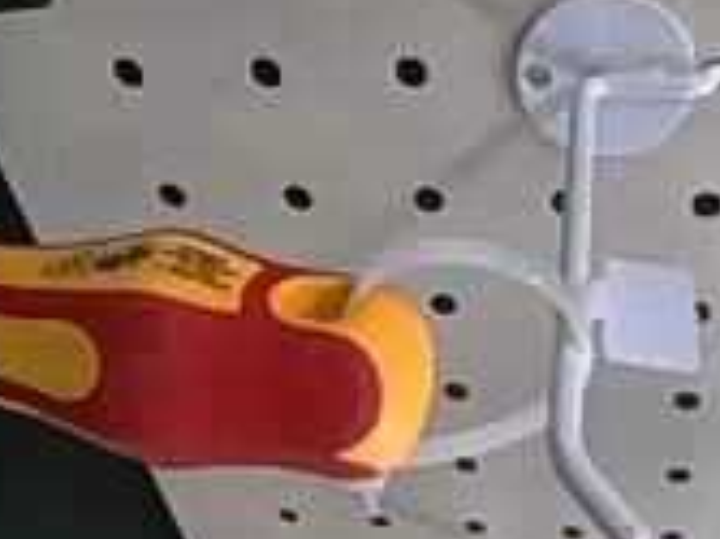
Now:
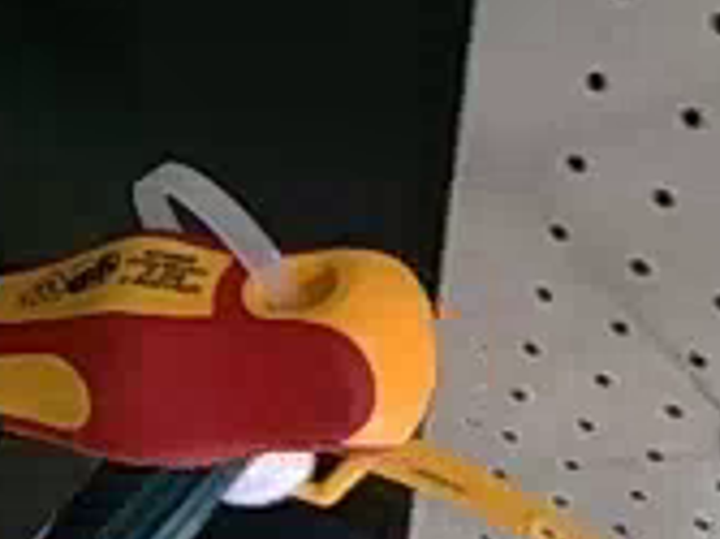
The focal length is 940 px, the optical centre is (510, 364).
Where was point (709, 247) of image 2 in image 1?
hidden
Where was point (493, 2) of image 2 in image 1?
hidden
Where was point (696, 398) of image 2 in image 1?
out of view
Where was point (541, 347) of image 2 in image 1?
out of view
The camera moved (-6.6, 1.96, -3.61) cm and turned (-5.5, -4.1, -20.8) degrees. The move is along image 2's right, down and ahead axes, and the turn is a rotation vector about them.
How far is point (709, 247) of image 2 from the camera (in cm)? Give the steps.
Same point in image 1: hidden, so can't triangulate
Estimated depth ≈ 28.4 cm
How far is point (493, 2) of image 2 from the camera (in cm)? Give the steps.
Same point in image 1: hidden, so can't triangulate
Estimated depth ≈ 25.8 cm
